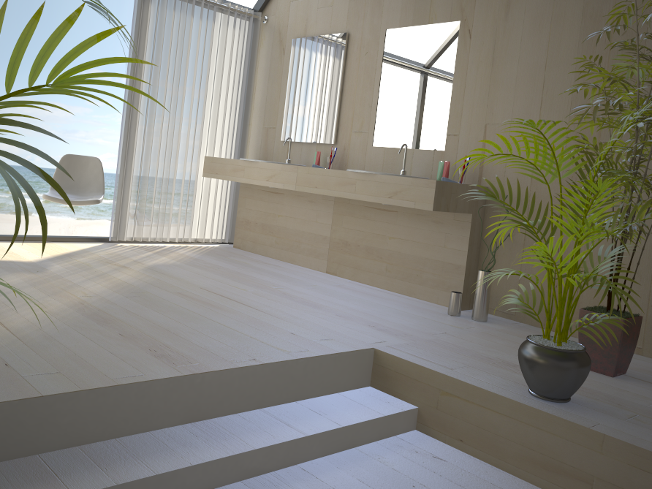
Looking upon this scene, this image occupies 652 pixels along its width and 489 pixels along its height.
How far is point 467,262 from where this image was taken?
400cm

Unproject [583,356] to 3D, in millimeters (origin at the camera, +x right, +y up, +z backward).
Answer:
(930, -401, -2390)

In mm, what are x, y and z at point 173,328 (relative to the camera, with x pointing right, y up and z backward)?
(-657, -360, -2816)

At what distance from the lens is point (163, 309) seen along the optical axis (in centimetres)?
313

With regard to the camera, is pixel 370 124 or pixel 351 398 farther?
pixel 370 124

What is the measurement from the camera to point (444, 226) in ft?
13.5

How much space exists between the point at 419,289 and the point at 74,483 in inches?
110

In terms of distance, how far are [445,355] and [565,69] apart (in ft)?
6.14

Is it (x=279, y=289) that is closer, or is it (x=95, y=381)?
(x=95, y=381)

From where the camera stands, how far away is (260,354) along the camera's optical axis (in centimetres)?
259

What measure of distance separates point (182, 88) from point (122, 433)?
3687mm

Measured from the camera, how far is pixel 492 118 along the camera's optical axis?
401 cm

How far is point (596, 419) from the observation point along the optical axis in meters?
2.31

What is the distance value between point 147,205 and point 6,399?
349cm

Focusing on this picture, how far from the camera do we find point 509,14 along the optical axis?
154 inches

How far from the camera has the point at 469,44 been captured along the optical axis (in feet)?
13.5

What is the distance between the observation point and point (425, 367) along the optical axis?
2698mm

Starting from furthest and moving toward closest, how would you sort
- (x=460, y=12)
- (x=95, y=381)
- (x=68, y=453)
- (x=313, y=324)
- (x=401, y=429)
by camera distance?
(x=460, y=12) > (x=313, y=324) > (x=401, y=429) > (x=95, y=381) > (x=68, y=453)

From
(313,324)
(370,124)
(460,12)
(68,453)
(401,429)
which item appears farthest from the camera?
(370,124)

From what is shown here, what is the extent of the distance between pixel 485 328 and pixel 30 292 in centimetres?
236

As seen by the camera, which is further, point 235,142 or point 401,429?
point 235,142

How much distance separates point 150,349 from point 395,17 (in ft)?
10.3

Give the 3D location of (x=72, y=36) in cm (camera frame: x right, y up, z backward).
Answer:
(-563, 460, -1398)
